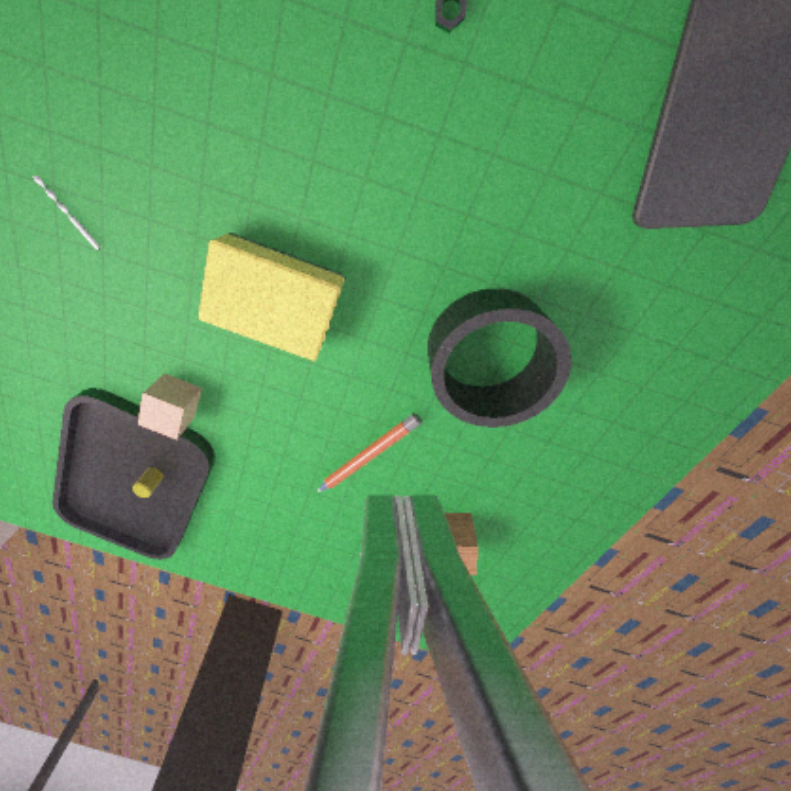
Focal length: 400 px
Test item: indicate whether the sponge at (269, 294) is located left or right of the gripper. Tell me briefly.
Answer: Left!
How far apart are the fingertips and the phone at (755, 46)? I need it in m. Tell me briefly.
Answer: 0.314 m away.
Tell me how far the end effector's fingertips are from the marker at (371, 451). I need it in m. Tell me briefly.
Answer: Around 0.257 m, I'd say.
